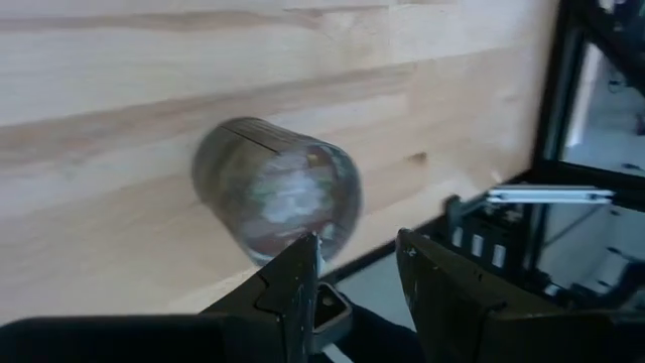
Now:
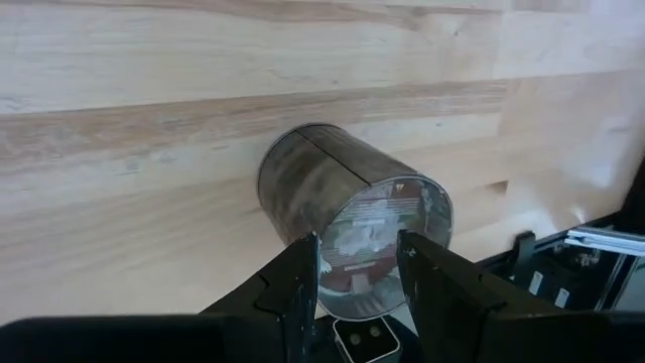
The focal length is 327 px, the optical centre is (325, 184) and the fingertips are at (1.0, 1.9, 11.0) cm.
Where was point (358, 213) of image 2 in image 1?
[280, 184]
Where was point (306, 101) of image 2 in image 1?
[227, 99]
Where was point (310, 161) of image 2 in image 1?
[232, 147]
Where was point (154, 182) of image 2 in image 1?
[94, 186]
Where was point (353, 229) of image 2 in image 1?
[278, 199]
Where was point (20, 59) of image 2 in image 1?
out of view
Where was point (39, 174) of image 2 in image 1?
out of view
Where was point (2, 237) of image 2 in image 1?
out of view
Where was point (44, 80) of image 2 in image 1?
out of view
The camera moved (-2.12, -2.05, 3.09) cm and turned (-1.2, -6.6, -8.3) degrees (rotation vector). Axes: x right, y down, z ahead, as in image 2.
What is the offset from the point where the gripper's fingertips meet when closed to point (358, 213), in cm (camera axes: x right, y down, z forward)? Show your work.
Same point in image 1: (280, 184)
Lens distortion: small
Without the rotation = (280, 184) rotated by (1.2, 6.6, 8.3) degrees = (319, 173)
Parallax in y = 173 - 213 = -40 px
Pixels from centre = 173 - 184 = -11 px
Depth = (focal length * move down - pixels from centre * move ahead) / parallax = (327 * (-2.05) - (-11) * 3.09) / (-40) = (-670.35 - (-33.99)) / (-40) = -636.36 / (-40) = 15.9 cm
Right of the camera = (x - centre x) * depth / focal length = (358 - 325) * 15.9 / 327 = 1.6 cm
Down from the camera = (y - centre y) * depth / focal length = (213 - 184) * 15.9 / 327 = 1.4 cm
From the fingertips = (right, down, depth) - fingertips = (1.6, 1.4, 15.9) - (1.0, 1.9, 11.0) = (0.6, -0.5, 4.9) cm
Between the fingers? no
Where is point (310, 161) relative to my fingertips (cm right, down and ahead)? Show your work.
Same point in image 1: (232, 147)
Lens distortion: small
Without the rotation = (232, 147) rotated by (1.2, 6.6, 8.3) degrees = (278, 131)
Parallax in x = 278 - 310 = -32 px
Pixels from centre = 278 - 325 = -47 px
Depth = (focal length * move right - pixels from centre * move ahead) / parallax = (327 * (-2.12) - (-47) * 3.09) / (-32) = (-693.24 - (-145.23)) / (-32) = -548.01 / (-32) = 17.1 cm
Right of the camera = (x - centre x) * depth / focal length = (310 - 325) * 17.1 / 327 = -0.8 cm
Down from the camera = (y - centre y) * depth / focal length = (161 - 184) * 17.1 / 327 = -1.2 cm
From the fingertips = (right, down, depth) - fingertips = (-0.8, -1.2, 17.1) - (1.0, 1.9, 11.0) = (-1.8, -3.1, 6.1) cm
Between the fingers? no
